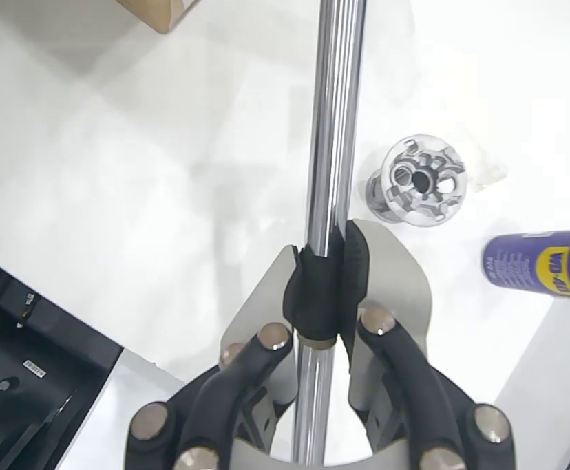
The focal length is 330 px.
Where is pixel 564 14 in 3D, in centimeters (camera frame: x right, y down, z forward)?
(25.8, -20.6, 26.0)

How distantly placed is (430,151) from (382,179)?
0.115ft

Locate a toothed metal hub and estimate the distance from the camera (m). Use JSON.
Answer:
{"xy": [418, 188], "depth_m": 0.202}

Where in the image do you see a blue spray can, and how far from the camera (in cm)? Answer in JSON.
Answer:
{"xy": [553, 268], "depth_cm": 18.5}

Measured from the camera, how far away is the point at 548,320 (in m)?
0.884

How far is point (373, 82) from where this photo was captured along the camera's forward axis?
0.253 metres

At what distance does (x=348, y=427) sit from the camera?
0.822ft

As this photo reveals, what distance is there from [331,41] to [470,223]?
209 millimetres

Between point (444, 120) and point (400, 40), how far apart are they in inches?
2.91

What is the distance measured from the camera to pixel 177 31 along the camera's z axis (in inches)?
9.77

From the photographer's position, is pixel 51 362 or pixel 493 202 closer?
pixel 493 202

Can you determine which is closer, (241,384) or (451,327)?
(241,384)

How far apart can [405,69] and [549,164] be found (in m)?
0.154

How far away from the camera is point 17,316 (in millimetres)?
582

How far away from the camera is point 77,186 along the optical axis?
244mm

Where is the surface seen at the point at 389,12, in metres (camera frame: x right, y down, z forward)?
(0.082, -0.178, 0.254)

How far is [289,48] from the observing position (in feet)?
0.823

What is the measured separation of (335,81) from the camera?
0.111 meters

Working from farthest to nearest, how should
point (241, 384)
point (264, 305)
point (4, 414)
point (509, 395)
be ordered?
point (509, 395)
point (4, 414)
point (264, 305)
point (241, 384)
